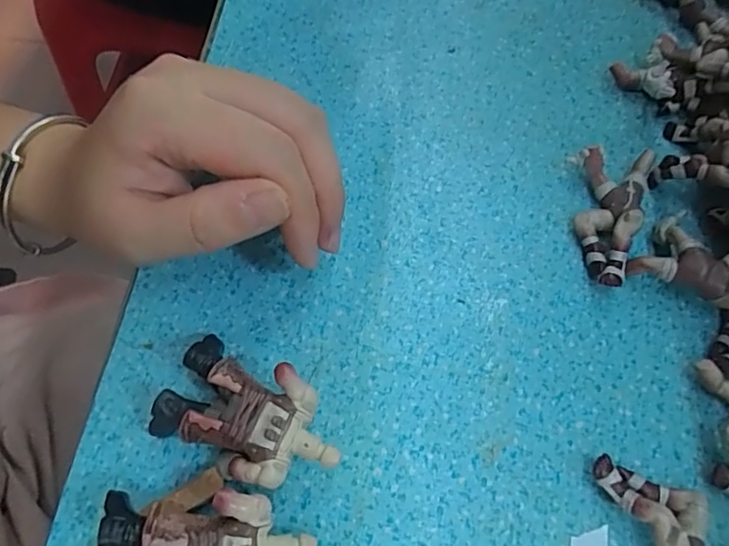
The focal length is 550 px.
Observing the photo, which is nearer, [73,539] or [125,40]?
[73,539]

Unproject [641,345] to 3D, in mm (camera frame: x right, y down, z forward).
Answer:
(103, 27, 205)

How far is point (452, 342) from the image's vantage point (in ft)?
0.67

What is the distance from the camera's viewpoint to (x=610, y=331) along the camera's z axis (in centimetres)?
20.7

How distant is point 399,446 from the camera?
18.9 cm

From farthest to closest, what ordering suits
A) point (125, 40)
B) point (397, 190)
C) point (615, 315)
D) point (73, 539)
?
point (125, 40) → point (397, 190) → point (615, 315) → point (73, 539)

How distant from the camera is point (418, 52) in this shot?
0.27 m

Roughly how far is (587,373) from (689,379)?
0.118ft

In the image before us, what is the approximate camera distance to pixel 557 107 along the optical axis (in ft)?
0.84

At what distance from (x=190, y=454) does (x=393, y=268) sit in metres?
0.10

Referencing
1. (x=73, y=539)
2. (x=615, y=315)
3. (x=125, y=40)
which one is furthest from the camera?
(x=125, y=40)

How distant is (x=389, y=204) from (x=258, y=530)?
0.13 m

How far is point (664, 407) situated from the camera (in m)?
0.19

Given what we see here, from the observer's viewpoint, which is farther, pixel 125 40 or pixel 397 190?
pixel 125 40

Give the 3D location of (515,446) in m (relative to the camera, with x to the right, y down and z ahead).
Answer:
(0.052, 0.060, 0.189)

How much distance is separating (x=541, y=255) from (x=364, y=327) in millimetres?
78

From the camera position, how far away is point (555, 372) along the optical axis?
200mm

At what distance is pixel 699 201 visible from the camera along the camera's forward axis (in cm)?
23.3

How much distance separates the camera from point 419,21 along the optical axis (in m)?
0.28

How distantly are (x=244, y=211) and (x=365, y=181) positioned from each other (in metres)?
0.08

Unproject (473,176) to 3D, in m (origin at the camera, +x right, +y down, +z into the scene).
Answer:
(0.048, -0.042, 0.240)

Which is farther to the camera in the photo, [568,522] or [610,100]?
[610,100]

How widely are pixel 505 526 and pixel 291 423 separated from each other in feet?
0.25
